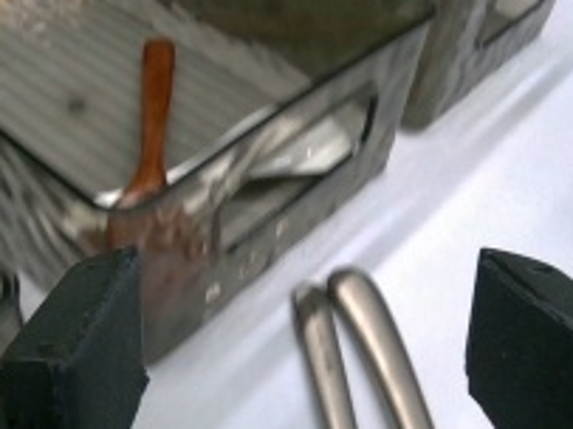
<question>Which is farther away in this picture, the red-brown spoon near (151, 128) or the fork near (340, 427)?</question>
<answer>red-brown spoon</answer>
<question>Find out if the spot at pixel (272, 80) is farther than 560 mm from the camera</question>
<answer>no</answer>
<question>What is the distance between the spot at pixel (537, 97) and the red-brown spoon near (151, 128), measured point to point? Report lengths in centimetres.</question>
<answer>20.3</answer>
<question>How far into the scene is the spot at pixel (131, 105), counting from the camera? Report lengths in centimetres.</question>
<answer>29.4</answer>
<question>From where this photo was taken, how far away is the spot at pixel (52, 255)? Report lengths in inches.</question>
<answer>7.3</answer>
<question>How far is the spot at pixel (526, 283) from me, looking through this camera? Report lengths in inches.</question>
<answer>3.5</answer>
